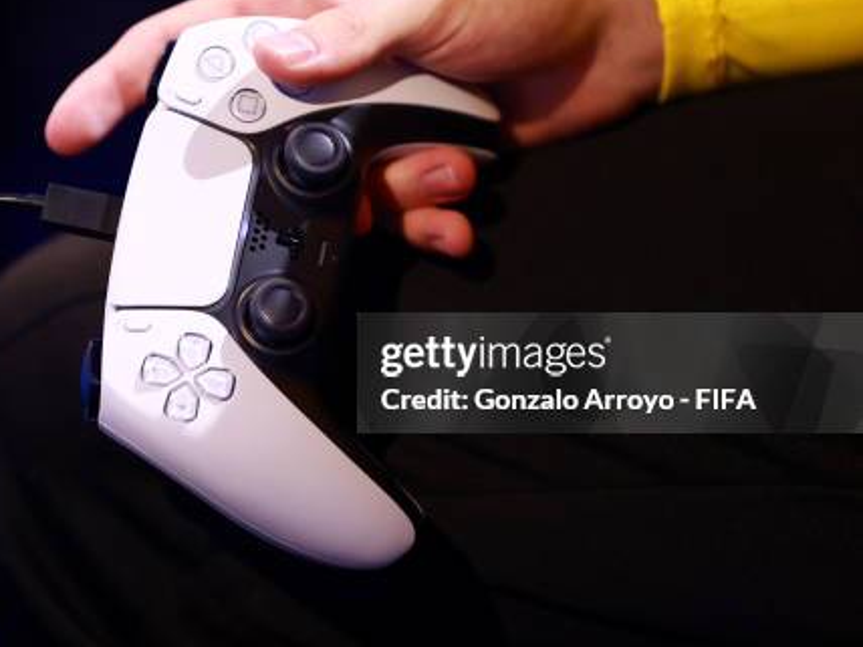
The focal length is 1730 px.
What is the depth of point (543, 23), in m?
0.571
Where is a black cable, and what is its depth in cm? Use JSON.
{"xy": [51, 212], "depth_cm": 55.3}
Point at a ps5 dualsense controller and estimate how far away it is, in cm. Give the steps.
Location: (259, 287)
Endpoints: (247, 525), (271, 17)
Apparent size = sqrt((271 - 247)^2 + (525 - 17)^2) = 509 px
Real size ≈ 15.4 cm
Distance = focal length * real size / apparent size = 1730 * 15.4 / 509 = 52.3 cm
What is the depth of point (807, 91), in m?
0.567
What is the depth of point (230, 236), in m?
0.528
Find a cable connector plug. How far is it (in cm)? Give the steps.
Location: (81, 210)
Endpoints: (45, 200), (115, 220)
Apparent size = sqrt((115 - 45)^2 + (220 - 200)^2) = 73 px
Real size ≈ 2.3 cm
Distance = focal length * real size / apparent size = 1730 * 2.3 / 73 = 54.5 cm
